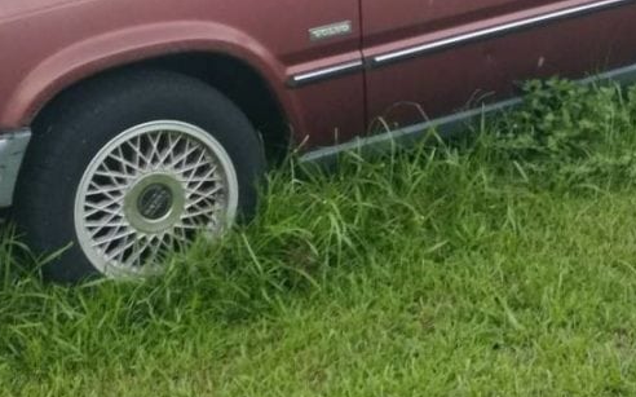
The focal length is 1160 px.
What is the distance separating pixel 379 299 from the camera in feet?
11.0

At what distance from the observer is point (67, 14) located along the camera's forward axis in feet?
10.4

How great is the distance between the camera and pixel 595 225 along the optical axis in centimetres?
368

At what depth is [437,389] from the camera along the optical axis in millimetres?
2926

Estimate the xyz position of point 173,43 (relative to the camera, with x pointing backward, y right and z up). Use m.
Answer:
(-3.29, -0.40, 0.44)

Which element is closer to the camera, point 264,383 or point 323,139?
point 264,383

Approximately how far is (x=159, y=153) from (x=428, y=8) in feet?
3.25

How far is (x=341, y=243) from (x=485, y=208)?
545mm

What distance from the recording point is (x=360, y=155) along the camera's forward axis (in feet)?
12.4

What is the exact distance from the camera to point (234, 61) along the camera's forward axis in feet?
11.4

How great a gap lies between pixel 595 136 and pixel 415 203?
0.80m

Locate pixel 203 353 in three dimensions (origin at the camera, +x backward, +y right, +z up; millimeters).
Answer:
(-3176, -306, -417)

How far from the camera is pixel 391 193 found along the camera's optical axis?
3685 mm

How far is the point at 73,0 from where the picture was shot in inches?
125

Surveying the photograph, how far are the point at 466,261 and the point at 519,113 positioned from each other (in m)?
0.79

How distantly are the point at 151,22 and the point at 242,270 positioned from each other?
0.75 meters

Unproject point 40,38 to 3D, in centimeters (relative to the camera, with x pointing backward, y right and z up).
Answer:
(-312, -73, 42)

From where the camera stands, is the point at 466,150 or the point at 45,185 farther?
the point at 466,150

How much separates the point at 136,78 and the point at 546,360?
139cm

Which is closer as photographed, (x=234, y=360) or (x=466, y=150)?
(x=234, y=360)

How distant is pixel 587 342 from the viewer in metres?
3.07
